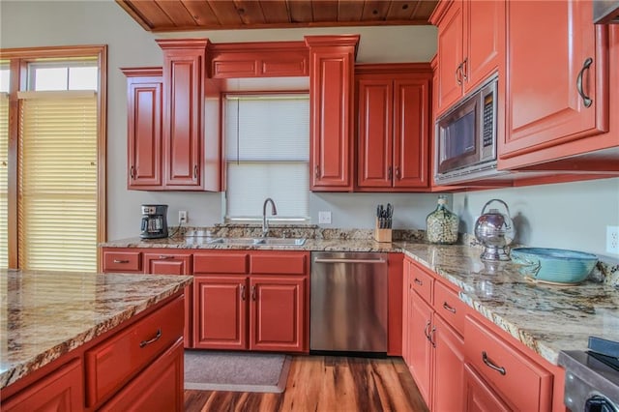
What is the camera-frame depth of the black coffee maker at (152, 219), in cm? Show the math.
Edge pixels: (154, 204), (154, 239)
Physical span across the view ~ 32.0 cm
Span in the image = 239 - 204 = 35 px
Focal length ~ 300 px
Depth = focal length * physical span / span in the image = 300 * 32.0 / 35 = 274.3 cm
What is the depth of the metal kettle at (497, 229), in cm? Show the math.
Edge pixels: (494, 198), (494, 261)
Physical span across the view ~ 35.2 cm
Span in the image = 261 - 198 = 63 px
Depth = focal length * physical span / span in the image = 300 * 35.2 / 63 = 167.6 cm
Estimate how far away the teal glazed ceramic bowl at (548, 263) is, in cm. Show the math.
Edge pixels: (510, 257), (595, 265)
Physical span across the view ~ 33.8 cm
Span in the image = sqrt((595 - 510)**2 + (265 - 257)**2) = 85 px
Depth = focal length * physical span / span in the image = 300 * 33.8 / 85 = 119.3 cm
